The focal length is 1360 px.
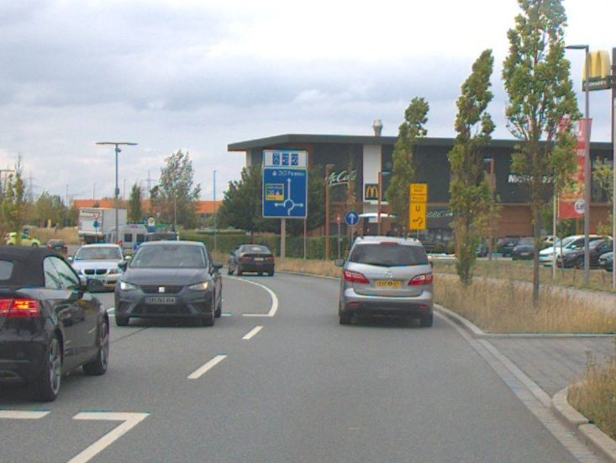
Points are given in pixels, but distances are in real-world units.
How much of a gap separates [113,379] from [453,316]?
1409cm

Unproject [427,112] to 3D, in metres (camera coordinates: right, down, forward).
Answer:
(4.30, -4.08, 48.60)

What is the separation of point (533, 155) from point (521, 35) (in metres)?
2.28

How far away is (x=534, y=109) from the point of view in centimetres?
2683

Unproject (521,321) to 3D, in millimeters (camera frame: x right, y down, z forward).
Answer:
(3844, 1531, 24332)

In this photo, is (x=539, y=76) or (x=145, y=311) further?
(x=539, y=76)

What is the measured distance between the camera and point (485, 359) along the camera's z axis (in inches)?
712

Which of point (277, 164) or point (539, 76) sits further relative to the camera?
point (277, 164)

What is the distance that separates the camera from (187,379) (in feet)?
49.4

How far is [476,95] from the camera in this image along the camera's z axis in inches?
1466

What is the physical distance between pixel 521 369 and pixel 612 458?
23.1 feet

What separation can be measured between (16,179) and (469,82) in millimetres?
33930

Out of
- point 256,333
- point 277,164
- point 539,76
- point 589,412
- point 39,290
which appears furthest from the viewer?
point 277,164

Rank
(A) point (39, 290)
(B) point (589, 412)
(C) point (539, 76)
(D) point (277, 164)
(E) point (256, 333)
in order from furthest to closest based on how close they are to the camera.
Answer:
(D) point (277, 164) > (C) point (539, 76) > (E) point (256, 333) > (A) point (39, 290) > (B) point (589, 412)

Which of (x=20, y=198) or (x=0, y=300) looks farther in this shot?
(x=20, y=198)

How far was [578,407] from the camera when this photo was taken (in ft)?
39.7

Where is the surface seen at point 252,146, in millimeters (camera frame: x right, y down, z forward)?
(-3027, -4419, 74526)

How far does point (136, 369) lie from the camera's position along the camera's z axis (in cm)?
1605

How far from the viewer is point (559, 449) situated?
10.3 meters

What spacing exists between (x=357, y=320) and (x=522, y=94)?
5.37 metres

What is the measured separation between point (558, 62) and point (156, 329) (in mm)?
9506

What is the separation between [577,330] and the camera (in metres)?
22.3

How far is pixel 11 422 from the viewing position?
37.7 ft
